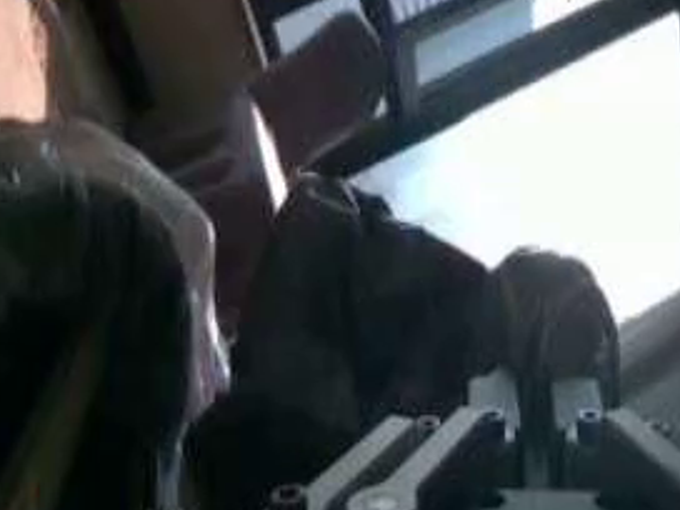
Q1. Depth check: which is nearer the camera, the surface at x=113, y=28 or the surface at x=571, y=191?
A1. The surface at x=113, y=28.

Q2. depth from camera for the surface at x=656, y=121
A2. 3.6m.

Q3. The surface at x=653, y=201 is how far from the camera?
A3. 3.8m.

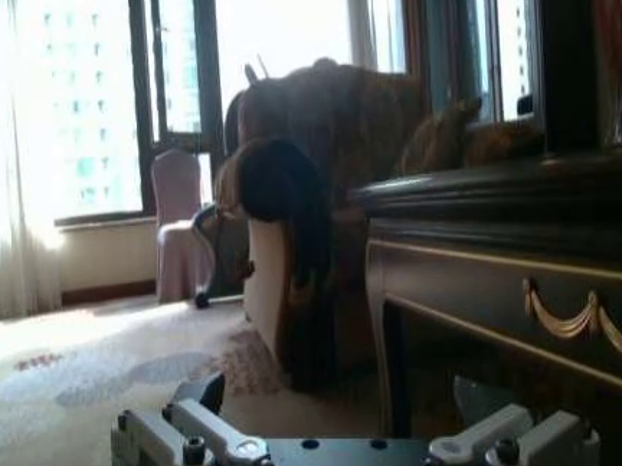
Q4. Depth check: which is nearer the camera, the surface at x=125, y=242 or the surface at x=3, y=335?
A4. The surface at x=3, y=335.

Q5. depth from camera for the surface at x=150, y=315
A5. 3.0m.

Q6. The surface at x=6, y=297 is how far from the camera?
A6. 3.5m.

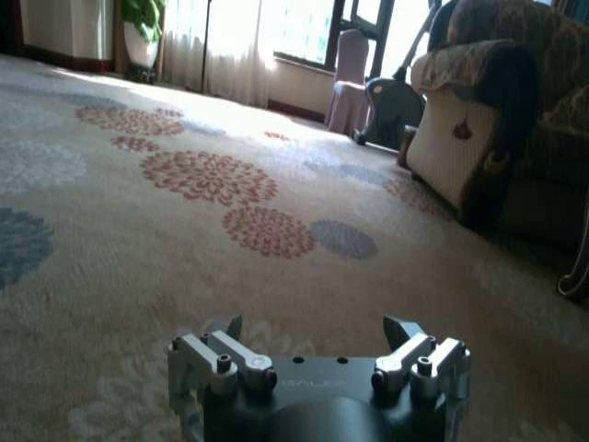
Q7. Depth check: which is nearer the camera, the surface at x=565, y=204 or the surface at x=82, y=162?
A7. The surface at x=82, y=162.

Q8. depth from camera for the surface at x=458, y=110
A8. 1.7m.

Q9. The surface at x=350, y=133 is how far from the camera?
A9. 3.4m.

